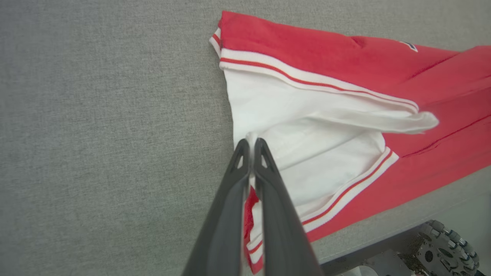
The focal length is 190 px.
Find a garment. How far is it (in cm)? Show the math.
Location: (331, 91)
Opposite edges: (333, 231), (359, 36)
Apparent size = sqrt((359 - 333)**2 + (231 - 36)**2) = 197 px
Real size ~ 19.6 cm
Distance = focal length * real size / apparent size = 190 * 19.6 / 197 = 18.9 cm
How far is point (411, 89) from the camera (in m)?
0.192
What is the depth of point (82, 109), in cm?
14.4
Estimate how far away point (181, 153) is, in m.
0.153
